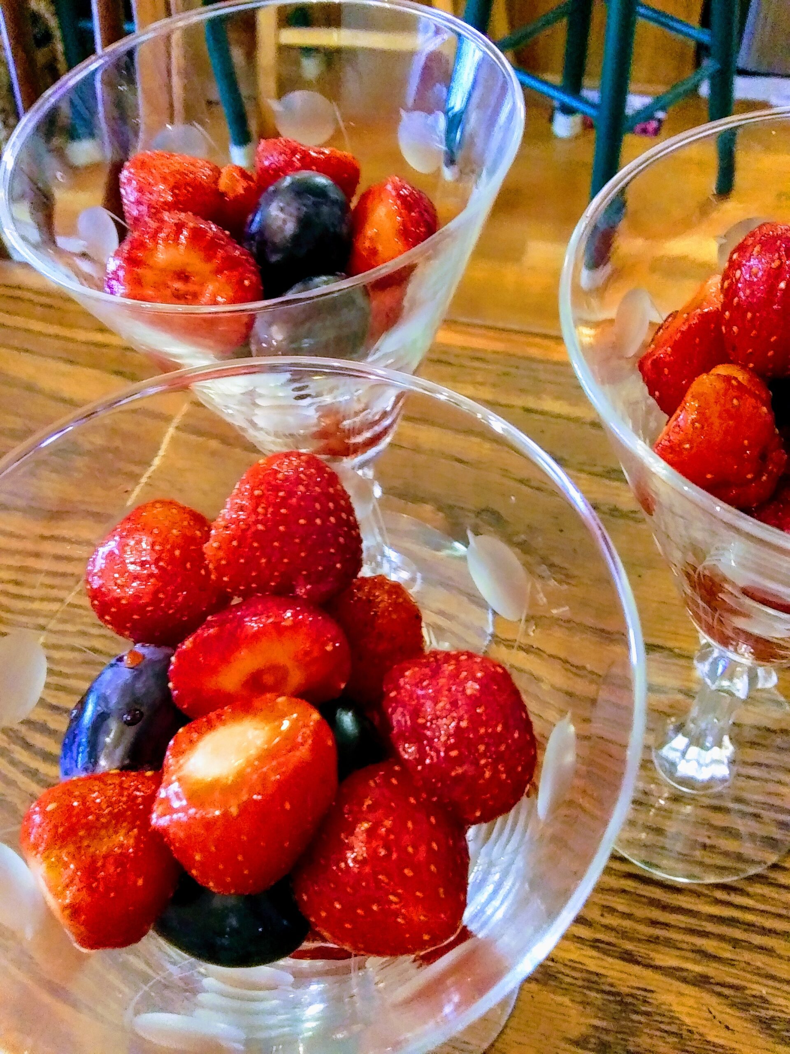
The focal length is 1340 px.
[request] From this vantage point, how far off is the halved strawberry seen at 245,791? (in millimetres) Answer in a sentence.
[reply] In camera coordinates, the halved strawberry seen at 245,791 has a depth of 191 millimetres.
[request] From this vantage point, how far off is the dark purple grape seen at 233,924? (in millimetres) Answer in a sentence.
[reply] In camera coordinates, the dark purple grape seen at 233,924 has a depth of 192 millimetres.
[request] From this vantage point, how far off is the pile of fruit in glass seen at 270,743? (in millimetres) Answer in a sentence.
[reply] In camera coordinates, the pile of fruit in glass seen at 270,743 has a depth of 195 millimetres.
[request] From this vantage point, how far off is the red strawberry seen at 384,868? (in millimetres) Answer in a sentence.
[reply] In camera coordinates, the red strawberry seen at 384,868 has a depth of 190 millimetres.
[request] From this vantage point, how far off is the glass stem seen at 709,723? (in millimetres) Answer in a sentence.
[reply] In camera coordinates, the glass stem seen at 709,723 has a depth of 261 millimetres.
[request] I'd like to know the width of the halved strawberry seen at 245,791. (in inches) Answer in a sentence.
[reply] The estimated width of the halved strawberry seen at 245,791 is 0.9 inches.
